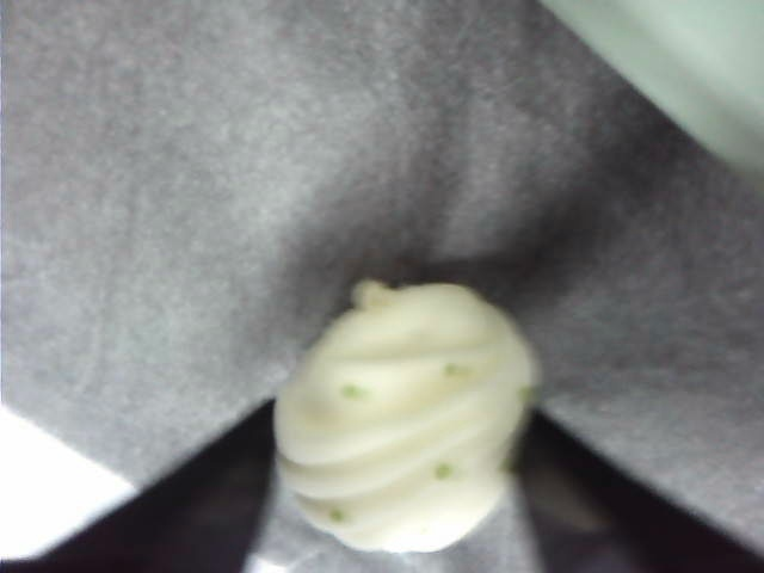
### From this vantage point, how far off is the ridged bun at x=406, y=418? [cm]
Around 9.2 centimetres.

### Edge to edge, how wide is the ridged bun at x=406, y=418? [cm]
Around 4.4 centimetres.

